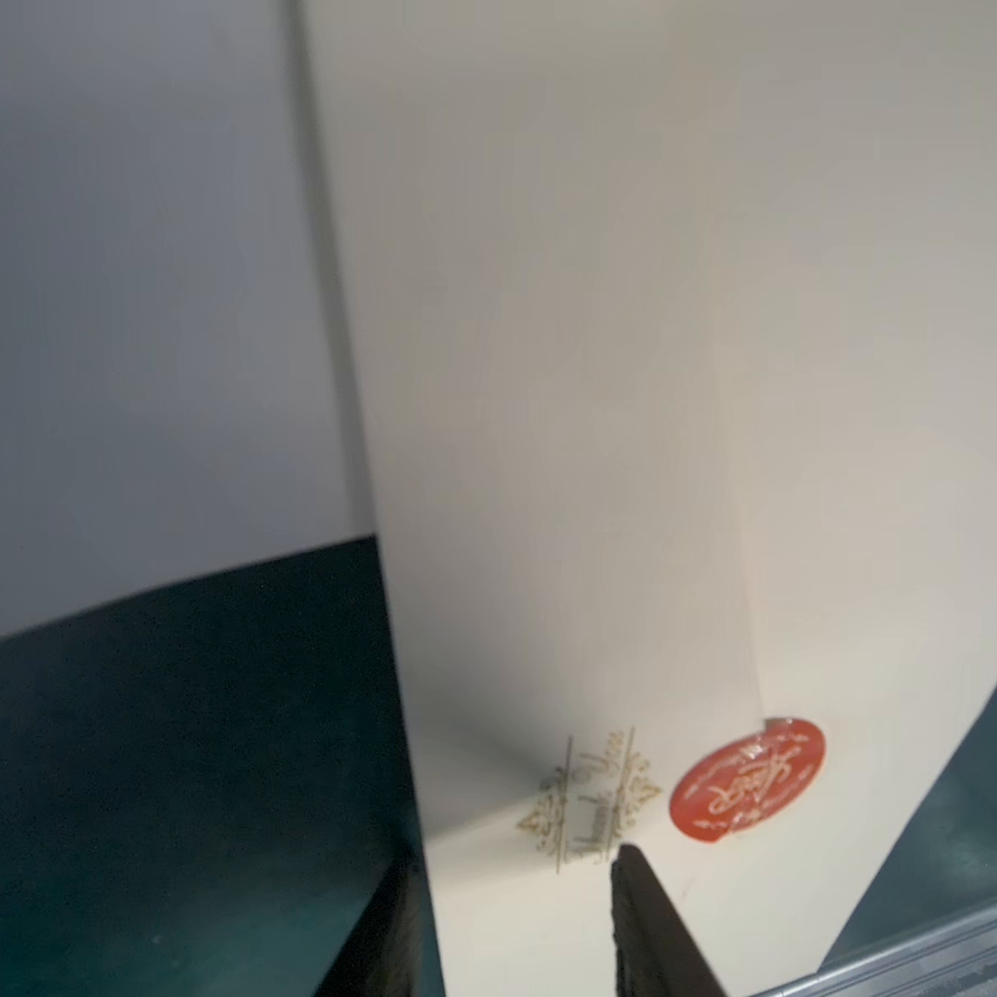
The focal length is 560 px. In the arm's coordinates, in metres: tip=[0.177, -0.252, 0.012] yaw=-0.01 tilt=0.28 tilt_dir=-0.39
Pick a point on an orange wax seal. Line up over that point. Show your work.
Orange wax seal: pixel (747, 780)
Where the gripper would land: (517, 849)
Error right in the image ≈ 0.044 m
Error up in the image ≈ 0.003 m
Image right, in the arm's axes = (cos(yaw), sin(yaw)) = (cos(-0.01), sin(-0.01)) = (1.000, -0.010)
Image up, in the arm's axes = (-sin(yaw), cos(yaw)) = (0.010, 1.000)
Move = error right · image right + error up · image up = 0.044 · (1.000, -0.010) + 0.003 · (0.010, 1.000) = (0.044, 0.003) m
Target = tip + move = (0.177, -0.252) + (0.044, 0.003) = (0.221, -0.249) m
Length of the move = √(0.044² + 0.003²) = 0.044 m
Lined up before moving (within 0.02 m)? 0.044 ≥ 0.02, so no
